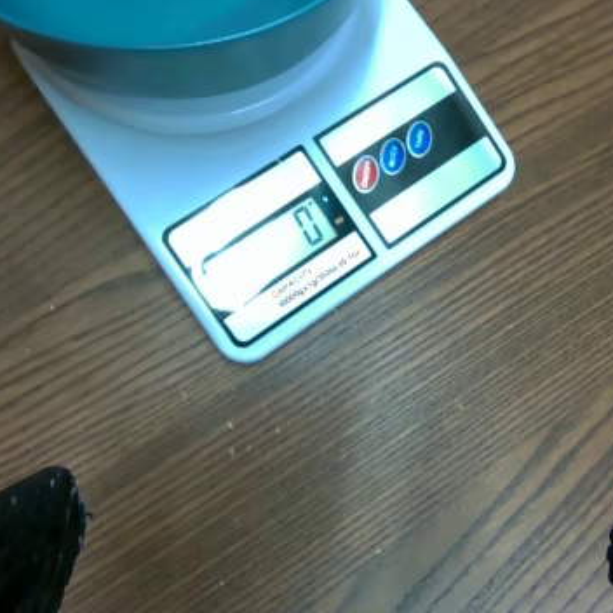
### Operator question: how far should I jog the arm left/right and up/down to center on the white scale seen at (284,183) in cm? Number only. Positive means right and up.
(-3.0, 1.4)

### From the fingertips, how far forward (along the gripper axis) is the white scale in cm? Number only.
15.6

